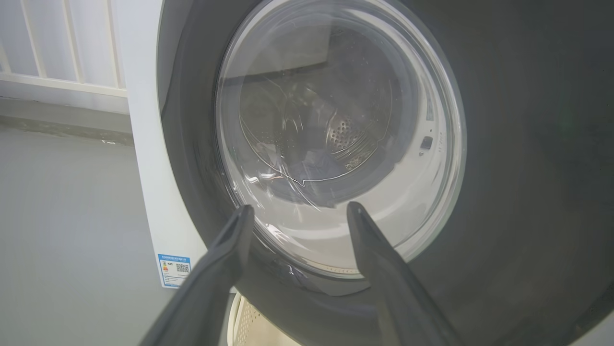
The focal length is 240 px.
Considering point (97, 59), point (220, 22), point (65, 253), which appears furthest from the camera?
point (97, 59)

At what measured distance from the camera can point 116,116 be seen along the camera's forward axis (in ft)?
3.524

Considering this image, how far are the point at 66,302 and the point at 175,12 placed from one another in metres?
0.640

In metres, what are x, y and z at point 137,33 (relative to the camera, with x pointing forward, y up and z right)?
(0.287, 0.174, -0.219)

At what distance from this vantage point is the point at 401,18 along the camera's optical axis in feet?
0.968

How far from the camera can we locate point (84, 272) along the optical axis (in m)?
0.543

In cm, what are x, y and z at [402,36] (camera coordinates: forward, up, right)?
(30.6, 17.7, 12.6)

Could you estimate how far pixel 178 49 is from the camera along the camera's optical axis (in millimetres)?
280

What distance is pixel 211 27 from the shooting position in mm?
277

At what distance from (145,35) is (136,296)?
0.551 meters

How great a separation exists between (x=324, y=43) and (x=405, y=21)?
4.30 inches

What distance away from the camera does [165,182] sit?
396mm

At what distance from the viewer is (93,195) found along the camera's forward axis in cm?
77.6

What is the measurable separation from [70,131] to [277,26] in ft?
4.070

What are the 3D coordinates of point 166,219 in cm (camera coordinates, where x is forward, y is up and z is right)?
(43.5, -9.5, -26.8)

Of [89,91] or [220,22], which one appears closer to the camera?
[220,22]

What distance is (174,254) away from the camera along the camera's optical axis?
0.481 metres

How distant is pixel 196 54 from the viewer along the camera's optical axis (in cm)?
28.8

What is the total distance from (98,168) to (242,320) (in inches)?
35.45

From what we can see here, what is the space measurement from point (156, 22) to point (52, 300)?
2.063 feet

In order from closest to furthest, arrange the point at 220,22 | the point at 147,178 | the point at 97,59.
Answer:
the point at 220,22, the point at 147,178, the point at 97,59

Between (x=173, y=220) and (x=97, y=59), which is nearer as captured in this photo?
(x=173, y=220)

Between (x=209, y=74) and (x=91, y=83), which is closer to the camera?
(x=209, y=74)
